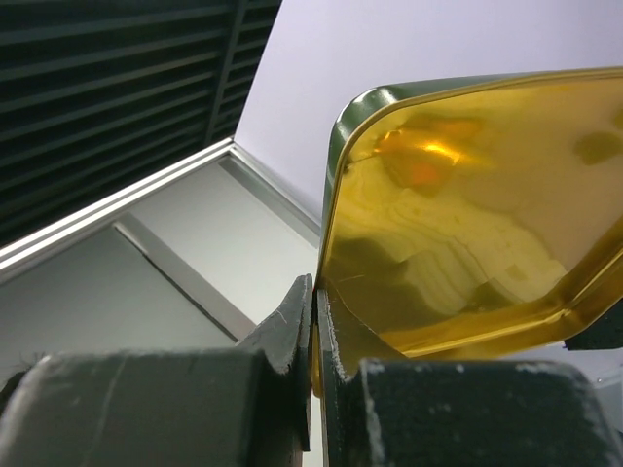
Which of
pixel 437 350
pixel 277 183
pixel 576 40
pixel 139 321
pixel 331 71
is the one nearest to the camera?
pixel 437 350

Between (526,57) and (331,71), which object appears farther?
(331,71)

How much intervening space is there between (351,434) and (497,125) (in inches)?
3.82

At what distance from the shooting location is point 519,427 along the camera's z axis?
0.030 meters

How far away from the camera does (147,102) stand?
1.948 metres

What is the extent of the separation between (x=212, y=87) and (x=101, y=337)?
1590mm

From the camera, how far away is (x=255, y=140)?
861mm

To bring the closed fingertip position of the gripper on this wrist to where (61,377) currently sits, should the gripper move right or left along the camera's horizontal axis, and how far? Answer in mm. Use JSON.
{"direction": "left", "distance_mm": 21}

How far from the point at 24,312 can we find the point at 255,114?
1.873 meters

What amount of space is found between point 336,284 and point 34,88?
5.495ft

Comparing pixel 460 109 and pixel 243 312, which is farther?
pixel 243 312

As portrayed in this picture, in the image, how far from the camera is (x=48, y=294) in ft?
6.616

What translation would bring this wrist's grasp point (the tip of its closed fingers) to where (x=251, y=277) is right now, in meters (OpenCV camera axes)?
(-0.410, 0.215, 2.189)

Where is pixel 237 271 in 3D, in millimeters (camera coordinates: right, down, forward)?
(-497, 196, 2320)

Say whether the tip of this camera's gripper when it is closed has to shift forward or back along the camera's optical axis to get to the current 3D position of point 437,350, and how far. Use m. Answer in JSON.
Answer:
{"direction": "forward", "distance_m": 0.050}

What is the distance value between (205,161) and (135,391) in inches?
32.83

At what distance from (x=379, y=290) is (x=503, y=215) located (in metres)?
0.055

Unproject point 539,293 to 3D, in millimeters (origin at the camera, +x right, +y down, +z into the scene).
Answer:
(109, 27, 188)

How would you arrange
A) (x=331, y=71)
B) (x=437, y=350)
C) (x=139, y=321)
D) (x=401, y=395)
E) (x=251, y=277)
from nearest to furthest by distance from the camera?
(x=401, y=395), (x=437, y=350), (x=331, y=71), (x=139, y=321), (x=251, y=277)

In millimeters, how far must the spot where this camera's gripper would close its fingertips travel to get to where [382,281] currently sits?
27

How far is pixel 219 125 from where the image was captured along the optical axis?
109.27 inches

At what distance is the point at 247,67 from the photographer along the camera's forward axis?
2.577 metres

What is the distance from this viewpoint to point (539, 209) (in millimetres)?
141

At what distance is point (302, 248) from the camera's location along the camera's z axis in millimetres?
2624

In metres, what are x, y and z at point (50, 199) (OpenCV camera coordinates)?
(-1.287, -0.189, 1.811)

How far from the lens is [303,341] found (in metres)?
0.088

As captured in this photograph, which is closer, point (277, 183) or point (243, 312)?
point (277, 183)
